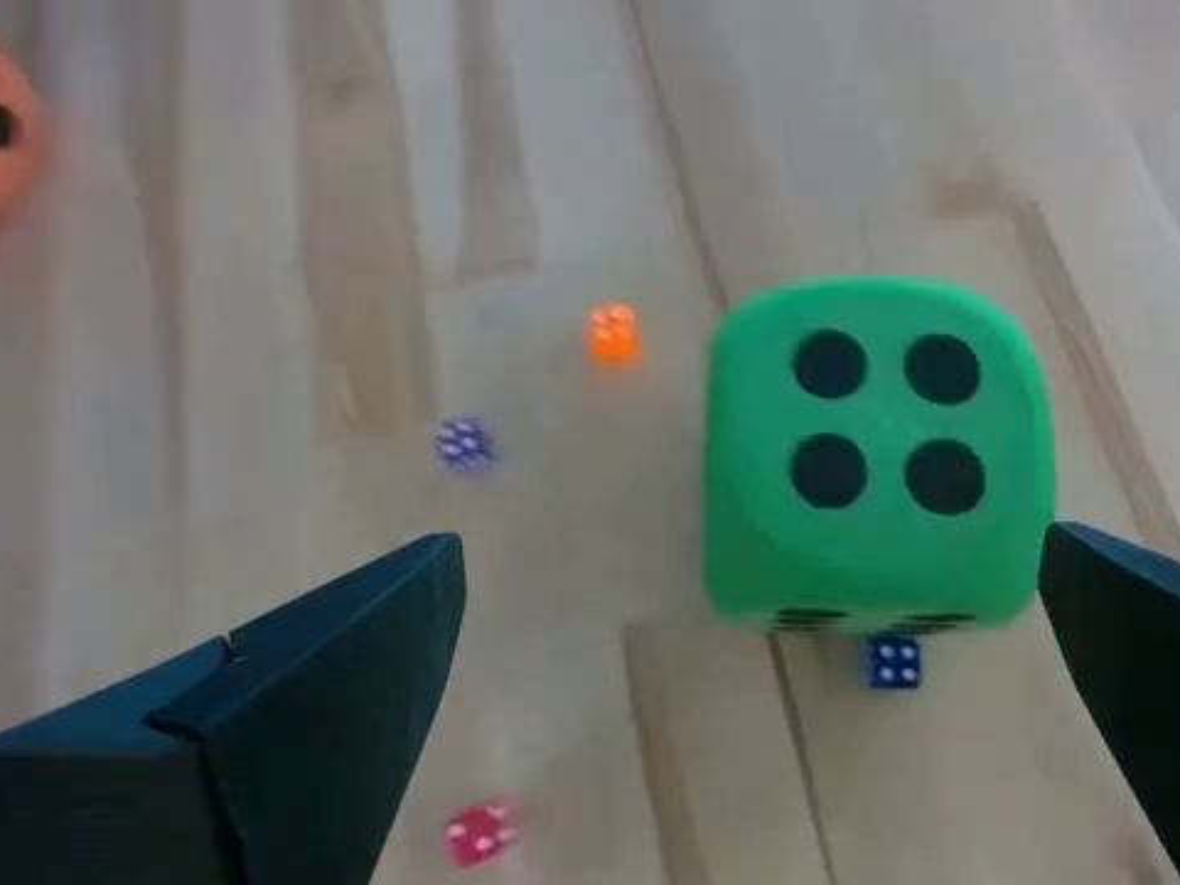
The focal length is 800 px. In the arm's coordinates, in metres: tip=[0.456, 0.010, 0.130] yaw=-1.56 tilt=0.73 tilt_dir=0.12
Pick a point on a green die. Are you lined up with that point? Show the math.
Green die: pixel (878, 409)
Where the gripper would land, going straight down: (777, 668)
Error right in the image ≈ 0.025 m
Error up in the image ≈ 0.049 m
Image right, in the arm's axes = (cos(yaw), sin(yaw)) = (cos(-1.56), sin(-1.56)) = (0.011, -1.000)
Image up, in the arm's axes = (-sin(yaw), cos(yaw)) = (1.000, 0.011)
Move = error right × image right + error up × image up = 0.025 × (0.011, -1.000) + 0.049 × (1.000, 0.011) = (0.049, -0.024) m
New position = tip + move = (0.456, 0.010) + (0.049, -0.024) = (0.505, -0.014) m
Distance to move = √(0.049² + (-0.024)²) = 0.055 m
Lined up (within 0.02 m)? 0.055 ≥ 0.02, so no
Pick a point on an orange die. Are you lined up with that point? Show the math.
Orange die: pixel (610, 328)
Where the gripper would land, going straight down: (777, 668)
Error right in the image ≈ -0.050 m
Error up in the image ≈ 0.107 m
Image right, in the arm's axes = (cos(yaw), sin(yaw)) = (cos(-1.56), sin(-1.56)) = (0.011, -1.000)
Image up, in the arm's axes = (-sin(yaw), cos(yaw)) = (1.000, 0.011)
Move = error right × image right + error up × image up = -0.050 × (0.011, -1.000) + 0.107 × (1.000, 0.011) = (0.106, 0.051) m
New position = tip + move = (0.456, 0.010) + (0.106, 0.051) = (0.562, 0.061) m
Distance to move = √(0.106² + 0.051²) = 0.118 m
Lined up (within 0.02 m)? 0.118 ≥ 0.02, so no
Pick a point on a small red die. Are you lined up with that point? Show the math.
Small red die: pixel (480, 832)
Where the gripper would land, going straight down: (777, 668)
Error right in the image ≈ -0.081 m
Error up in the image ≈ -0.044 m
Image right, in the arm's axes = (cos(yaw), sin(yaw)) = (cos(-1.56), sin(-1.56)) = (0.011, -1.000)
Image up, in the arm's axes = (-sin(yaw), cos(yaw)) = (1.000, 0.011)
Move = error right × image right + error up × image up = -0.081 × (0.011, -1.000) + (-0.044) × (1.000, 0.011) = (-0.045, 0.081) m
New position = tip + move = (0.456, 0.010) + (-0.045, 0.081) = (0.411, 0.091) m
Distance to move = √((-0.045)² + 0.081²) = 0.093 m
Lined up (within 0.02 m)? 0.093 ≥ 0.02, so no
